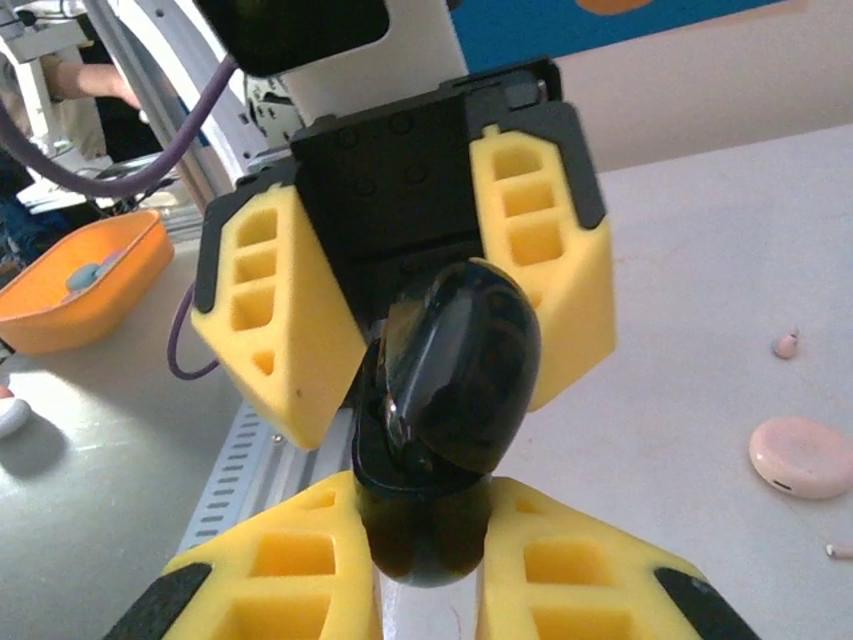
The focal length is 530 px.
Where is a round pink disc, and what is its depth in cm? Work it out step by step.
Position in the image: (800, 458)
Edge pixels: (801, 418), (801, 498)
Size in the image = 498 - 418 = 80 px
Actual size ≈ 4.6 cm
Distance from the camera = focal length * actual size / size in the image = 530 * 4.6 / 80 = 30.5 cm
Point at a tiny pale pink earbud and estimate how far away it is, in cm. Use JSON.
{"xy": [785, 344], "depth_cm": 35.6}
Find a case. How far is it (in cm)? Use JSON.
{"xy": [453, 386], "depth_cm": 6.5}
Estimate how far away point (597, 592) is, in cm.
5.8
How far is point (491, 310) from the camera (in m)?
0.069
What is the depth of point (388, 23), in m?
0.123
